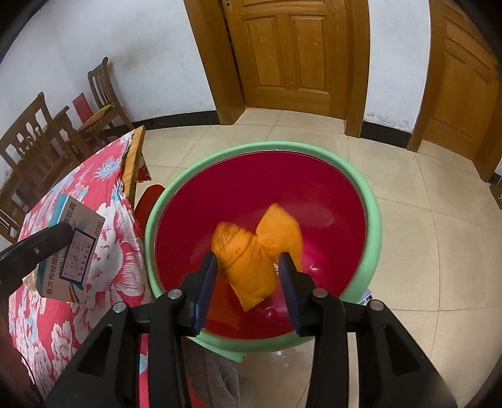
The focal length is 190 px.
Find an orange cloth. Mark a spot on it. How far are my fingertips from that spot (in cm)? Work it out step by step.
Where the fingertips would meet: pixel (250, 261), depth ~ 12.9 cm
Orange cloth: pixel (246, 257), depth ~ 11.3 cm
Forward = object depth - fingertip depth = 11.3 - 12.9 = -1.6 cm
Right of the fingertips ~ -0.3 cm
Down from the fingertips ~ -0.7 cm
Straight-line distance = sqrt(forward**2 + right**2 + down**2) = sqrt((-1.6)**2 + (-0.3)**2 + (-0.7)**2) = 1.8 cm
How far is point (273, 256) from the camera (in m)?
0.119
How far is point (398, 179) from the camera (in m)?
0.780
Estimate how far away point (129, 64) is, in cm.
101.2
